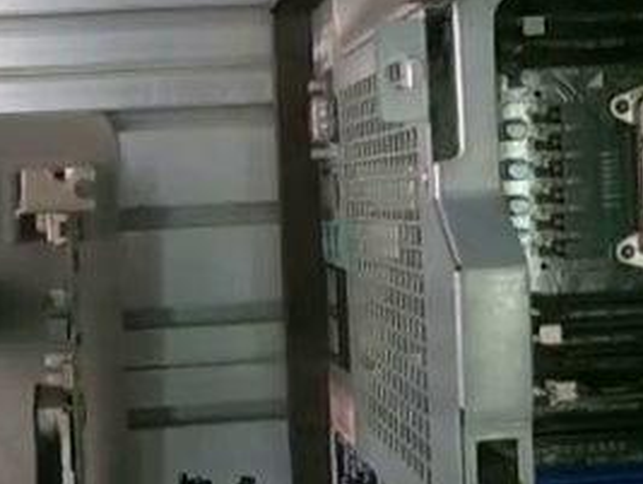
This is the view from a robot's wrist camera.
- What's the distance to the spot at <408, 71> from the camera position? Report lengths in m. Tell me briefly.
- Around 0.232 metres.
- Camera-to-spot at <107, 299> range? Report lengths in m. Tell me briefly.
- The camera is 0.368 metres from the spot at <107, 299>.
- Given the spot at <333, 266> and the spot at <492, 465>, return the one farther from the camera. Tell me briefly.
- It's the spot at <333, 266>.
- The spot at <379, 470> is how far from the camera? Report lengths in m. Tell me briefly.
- It's roughly 0.302 metres from the lens.
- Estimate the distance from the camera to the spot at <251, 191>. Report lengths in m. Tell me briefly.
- Looks like 0.381 metres.
